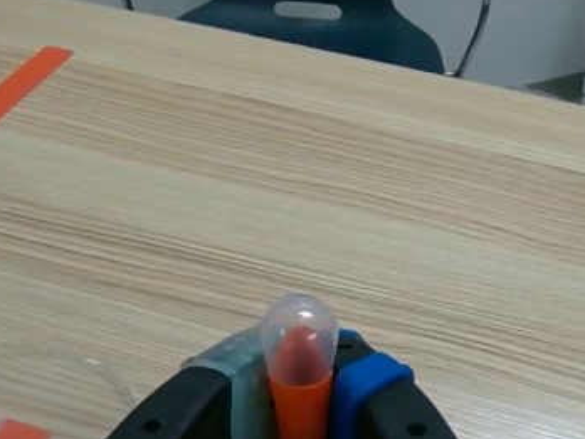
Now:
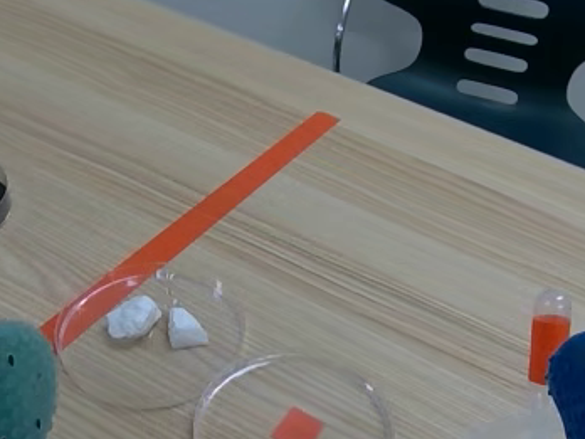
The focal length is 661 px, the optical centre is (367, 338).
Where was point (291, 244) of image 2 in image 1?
[6, 212]
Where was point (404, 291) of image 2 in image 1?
[155, 242]
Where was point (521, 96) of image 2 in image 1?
[345, 9]
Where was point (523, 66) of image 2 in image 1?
out of view
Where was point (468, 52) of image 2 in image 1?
out of view
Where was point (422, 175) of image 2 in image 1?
[178, 100]
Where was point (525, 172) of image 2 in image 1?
[304, 75]
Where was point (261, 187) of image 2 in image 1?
out of view
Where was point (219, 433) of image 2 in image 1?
out of view
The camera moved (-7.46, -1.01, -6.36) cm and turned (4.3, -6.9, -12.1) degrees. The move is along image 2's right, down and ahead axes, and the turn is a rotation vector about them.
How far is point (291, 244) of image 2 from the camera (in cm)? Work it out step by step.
Match in image 1: (6, 212)
Lens distortion: small
With the camera's turn undone = (6, 212) rotated by (-4.3, 6.9, 12.1) degrees = (134, 208)
Parallax in x = 134 - 291 = -157 px
Pixels from centre = 134 - 367 = -233 px
Depth = (focal length · move right - pixels from centre · move ahead) / parallax = (661 · (-7.46) - (-233) · (-6.36)) / (-157) = (-4931.06 - 1481.88) / (-157) = -6412.94 / (-157) = 40.8 cm
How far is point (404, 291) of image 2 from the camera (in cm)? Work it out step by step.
Match in image 1: (155, 242)
Lens distortion: small
With the camera's turn undone = (155, 242) rotated by (-4.3, 6.9, 12.1) degrees = (260, 262)
Parallax in x = 260 - 404 = -144 px
Pixels from centre = 260 - 367 = -107 px
Depth = (focal length · move right - pixels from centre · move ahead) / parallax = (661 · (-7.46) - (-107) · (-6.36)) / (-144) = (-4931.06 - 680.52) / (-144) = -5611.58 / (-144) = 39.0 cm
